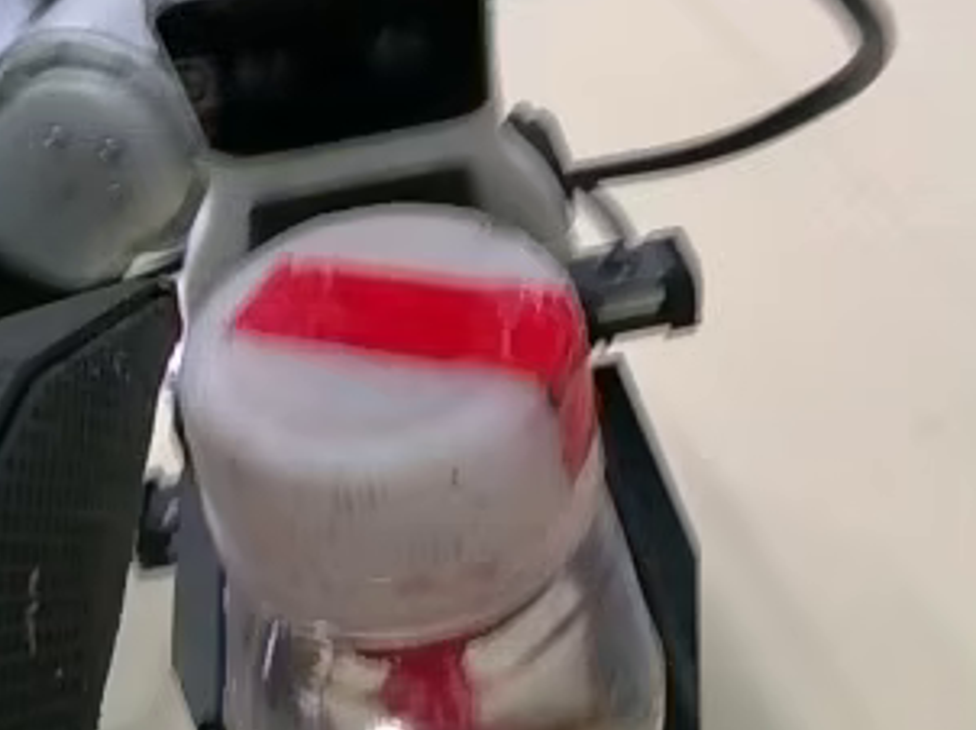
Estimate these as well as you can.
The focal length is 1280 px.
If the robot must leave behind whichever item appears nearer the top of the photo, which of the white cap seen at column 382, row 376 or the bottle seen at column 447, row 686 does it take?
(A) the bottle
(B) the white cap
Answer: (A) the bottle
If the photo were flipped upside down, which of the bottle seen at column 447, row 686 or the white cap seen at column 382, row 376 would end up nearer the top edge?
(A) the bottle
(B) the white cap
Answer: (A) the bottle
